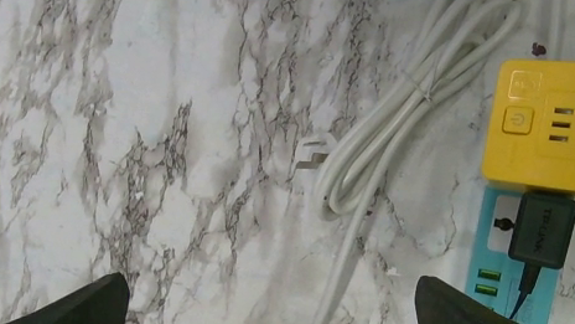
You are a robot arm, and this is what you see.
If the camera were level and pointing due south, would the black plug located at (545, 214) be toward the east or west? Answer in JSON.
Answer: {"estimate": "west"}
Say the black plug is blown leftward. Does it drift toward the edge or the middle of the image? Answer in JSON.
Answer: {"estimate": "the middle"}
